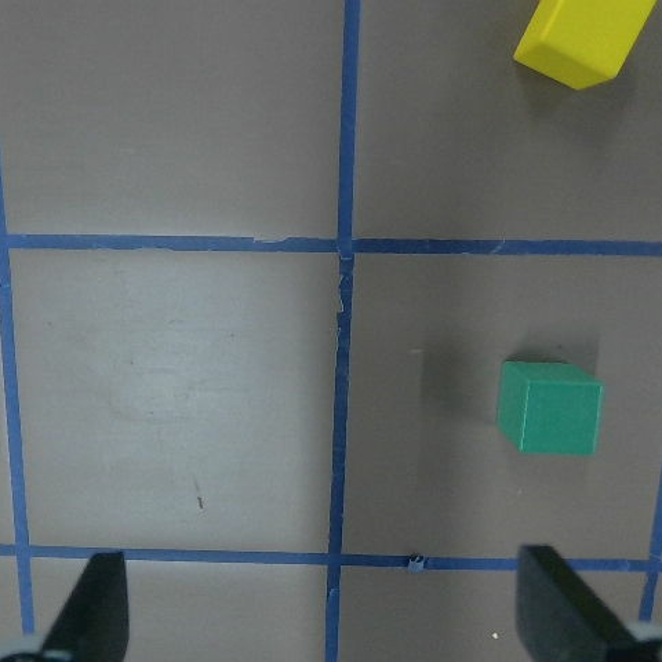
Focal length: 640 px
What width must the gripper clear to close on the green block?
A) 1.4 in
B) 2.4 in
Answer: B) 2.4 in
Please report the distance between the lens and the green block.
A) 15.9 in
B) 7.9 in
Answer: A) 15.9 in
